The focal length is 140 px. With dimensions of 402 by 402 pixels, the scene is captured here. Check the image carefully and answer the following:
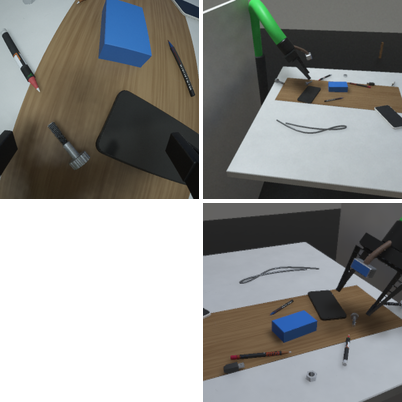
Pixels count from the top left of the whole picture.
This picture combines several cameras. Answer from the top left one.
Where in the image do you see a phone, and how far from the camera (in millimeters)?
(142, 136), 141 millimeters

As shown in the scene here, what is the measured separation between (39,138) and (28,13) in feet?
0.585

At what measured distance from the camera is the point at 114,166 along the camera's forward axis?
13.3 cm

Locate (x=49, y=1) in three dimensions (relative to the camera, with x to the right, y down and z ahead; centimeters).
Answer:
(-7.7, -15.6, 18.0)

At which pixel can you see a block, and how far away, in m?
[124, 34], 0.147 m

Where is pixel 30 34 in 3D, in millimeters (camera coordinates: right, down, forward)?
(-87, -83, 155)

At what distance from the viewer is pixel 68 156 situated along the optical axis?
12.6cm

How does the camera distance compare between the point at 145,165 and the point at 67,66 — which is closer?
the point at 145,165

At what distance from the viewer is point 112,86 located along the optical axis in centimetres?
15.8

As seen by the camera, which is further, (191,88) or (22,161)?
(191,88)

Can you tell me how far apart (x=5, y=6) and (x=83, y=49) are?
162mm

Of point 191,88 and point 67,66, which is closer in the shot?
point 67,66

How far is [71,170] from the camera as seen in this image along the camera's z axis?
4.82 inches

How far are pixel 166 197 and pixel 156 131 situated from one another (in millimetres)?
89

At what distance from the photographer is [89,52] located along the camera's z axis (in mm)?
164

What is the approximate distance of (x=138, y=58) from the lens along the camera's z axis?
156 millimetres

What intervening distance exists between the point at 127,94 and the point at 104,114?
0.032m

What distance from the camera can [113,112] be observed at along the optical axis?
0.141 m

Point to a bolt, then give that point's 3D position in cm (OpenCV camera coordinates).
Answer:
(69,149), at (-2.5, 4.3, 11.6)

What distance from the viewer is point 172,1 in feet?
0.896

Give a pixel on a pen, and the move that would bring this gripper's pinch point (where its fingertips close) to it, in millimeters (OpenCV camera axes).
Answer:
[19,58], offset (-81, -71, 51)
